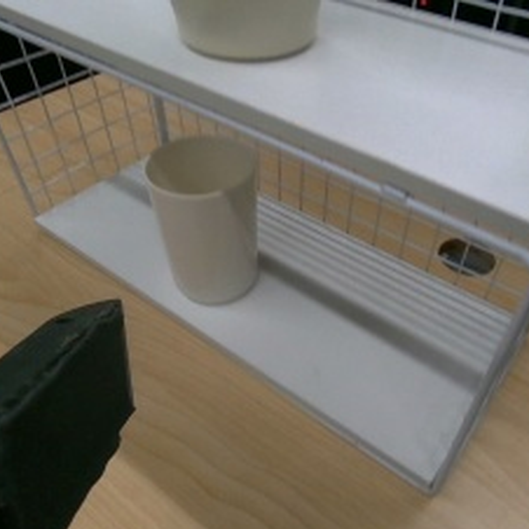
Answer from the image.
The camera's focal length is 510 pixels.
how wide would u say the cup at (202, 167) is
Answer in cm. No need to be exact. About 6 cm
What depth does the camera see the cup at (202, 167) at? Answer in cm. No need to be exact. About 36 cm
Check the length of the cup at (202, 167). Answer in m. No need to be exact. About 0.12 m
